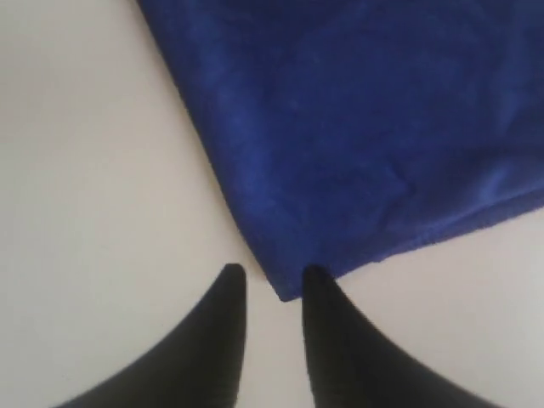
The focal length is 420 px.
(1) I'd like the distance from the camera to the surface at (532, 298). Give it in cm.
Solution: 22.6
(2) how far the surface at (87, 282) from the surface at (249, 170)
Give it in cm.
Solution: 11.4
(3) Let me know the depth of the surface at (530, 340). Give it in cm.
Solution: 22.9
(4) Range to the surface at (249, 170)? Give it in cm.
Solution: 21.8
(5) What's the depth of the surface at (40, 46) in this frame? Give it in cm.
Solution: 21.9
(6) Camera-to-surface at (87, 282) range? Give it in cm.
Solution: 23.8
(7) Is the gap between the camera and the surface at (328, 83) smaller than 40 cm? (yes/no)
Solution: Yes.
